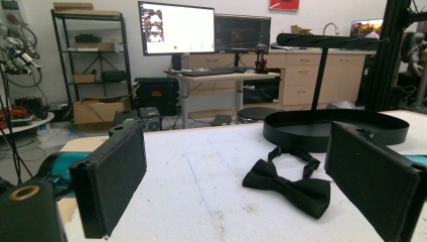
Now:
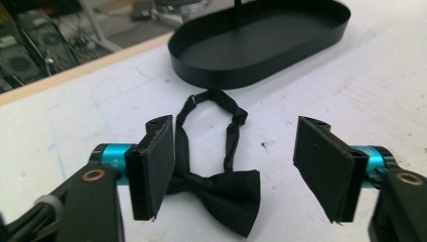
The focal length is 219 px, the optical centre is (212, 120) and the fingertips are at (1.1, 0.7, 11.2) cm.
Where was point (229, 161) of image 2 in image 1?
[307, 176]
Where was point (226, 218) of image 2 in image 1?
[303, 204]
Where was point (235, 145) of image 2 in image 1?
[310, 173]
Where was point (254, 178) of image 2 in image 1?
[325, 184]
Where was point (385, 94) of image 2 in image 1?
out of view
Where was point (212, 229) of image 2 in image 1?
[293, 211]
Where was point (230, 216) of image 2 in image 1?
[306, 203]
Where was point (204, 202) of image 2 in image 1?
[287, 195]
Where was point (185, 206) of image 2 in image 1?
[273, 197]
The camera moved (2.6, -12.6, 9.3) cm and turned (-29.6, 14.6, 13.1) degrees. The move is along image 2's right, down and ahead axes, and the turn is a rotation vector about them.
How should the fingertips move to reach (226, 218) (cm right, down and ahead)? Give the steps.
In image 1: (303, 204)
Lens distortion: small
Corrected for the turn = (303, 204) rotated by (29.6, -14.6, -13.1) degrees = (242, 71)
Disparity in y = 71 - 218 = -147 px
Pixels from centre = 71 - 120 = -49 px
Depth = (focal length * move down - pixels from centre * move ahead) / disparity = (219 * (-12.6) - (-49) * 9.3) / (-147) = (-2759.4 - (-455.7)) / (-147) = -2303.7 / (-147) = 15.7 cm
Right of the camera = (x - centre x) * depth / focal length = (226 - 212) * 15.7 / 219 = 1.0 cm
Down from the camera = (y - centre y) * depth / focal length = (218 - 120) * 15.7 / 219 = 7.0 cm
From the fingertips = (right, down, depth) - fingertips = (1.0, 7.0, 15.7) - (1.1, 0.7, 11.2) = (-0.1, 6.3, 4.5) cm
If I closed now, would that point be between the fingertips? no
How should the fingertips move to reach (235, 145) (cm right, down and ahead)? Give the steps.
In image 1: (310, 173)
Lens distortion: small
Corrected for the turn = (310, 173) rotated by (29.6, -14.6, -13.1) degrees = (246, 41)
Disparity in y = 41 - 145 = -104 px
Pixels from centre = 41 - 120 = -79 px
Depth = (focal length * move down - pixels from centre * move ahead) / disparity = (219 * (-12.6) - (-79) * 9.3) / (-104) = (-2759.4 - (-734.7)) / (-104) = -2024.7 / (-104) = 19.5 cm
Right of the camera = (x - centre x) * depth / focal length = (235 - 212) * 19.5 / 219 = 2.0 cm
Down from the camera = (y - centre y) * depth / focal length = (145 - 120) * 19.5 / 219 = 2.2 cm
From the fingertips = (right, down, depth) - fingertips = (2.0, 2.2, 19.5) - (1.1, 0.7, 11.2) = (0.9, 1.5, 8.3) cm
If I closed now, would that point be between the fingertips? no
